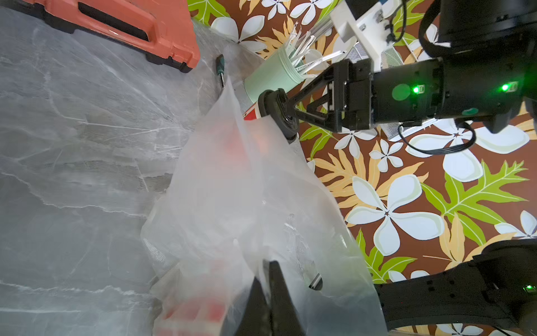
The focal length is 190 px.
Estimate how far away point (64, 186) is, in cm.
21.8
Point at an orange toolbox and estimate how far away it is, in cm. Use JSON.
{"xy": [152, 25], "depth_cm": 32.2}
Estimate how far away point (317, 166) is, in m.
0.77
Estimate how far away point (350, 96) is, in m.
0.19
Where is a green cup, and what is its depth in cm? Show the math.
Location: (277, 75)
Edge pixels: (247, 94), (292, 64)
Size in pixels = √((292 − 247)² + (94 − 64)²) = 54 px
Actual size ≈ 15.2 cm
Depth = focal length × actual size / size in pixels = 190 × 15.2 / 54 = 53.5 cm
